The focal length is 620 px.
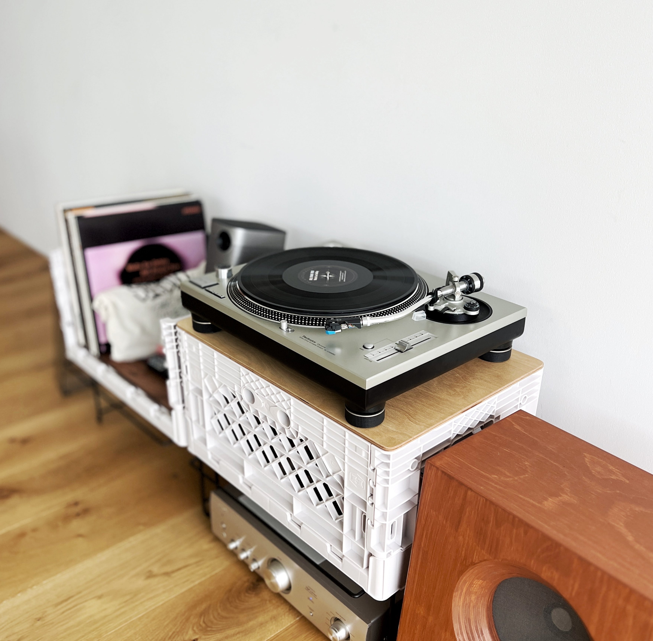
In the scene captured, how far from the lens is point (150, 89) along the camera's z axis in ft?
6.06

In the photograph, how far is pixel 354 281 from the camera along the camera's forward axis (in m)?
1.02

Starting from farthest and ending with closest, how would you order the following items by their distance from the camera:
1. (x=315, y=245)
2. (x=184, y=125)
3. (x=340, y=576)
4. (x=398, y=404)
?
1. (x=184, y=125)
2. (x=315, y=245)
3. (x=340, y=576)
4. (x=398, y=404)

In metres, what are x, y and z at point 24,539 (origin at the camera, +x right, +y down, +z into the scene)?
(-0.67, 0.49, 1.37)

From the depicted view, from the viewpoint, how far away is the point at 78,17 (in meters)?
2.06

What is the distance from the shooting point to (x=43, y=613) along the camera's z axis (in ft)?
3.91

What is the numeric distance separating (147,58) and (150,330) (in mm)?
828

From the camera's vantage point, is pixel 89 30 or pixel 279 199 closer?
pixel 279 199

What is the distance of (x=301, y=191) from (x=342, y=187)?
15 centimetres

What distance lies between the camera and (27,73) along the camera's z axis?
2479mm

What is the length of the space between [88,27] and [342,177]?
1.25m

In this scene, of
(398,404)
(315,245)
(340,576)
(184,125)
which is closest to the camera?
(398,404)

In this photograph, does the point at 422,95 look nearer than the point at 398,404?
No

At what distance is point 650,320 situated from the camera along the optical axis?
939 mm

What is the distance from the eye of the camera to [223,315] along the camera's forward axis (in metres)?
1.01

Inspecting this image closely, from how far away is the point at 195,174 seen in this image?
70.6 inches

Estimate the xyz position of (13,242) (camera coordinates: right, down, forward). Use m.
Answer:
(-1.62, -0.40, 3.18)

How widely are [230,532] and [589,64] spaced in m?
1.07

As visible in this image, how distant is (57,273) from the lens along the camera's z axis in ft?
5.37

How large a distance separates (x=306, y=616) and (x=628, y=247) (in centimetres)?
85

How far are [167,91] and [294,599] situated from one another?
140cm

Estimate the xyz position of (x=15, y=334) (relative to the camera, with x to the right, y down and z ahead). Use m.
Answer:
(-1.18, 0.05, 2.33)
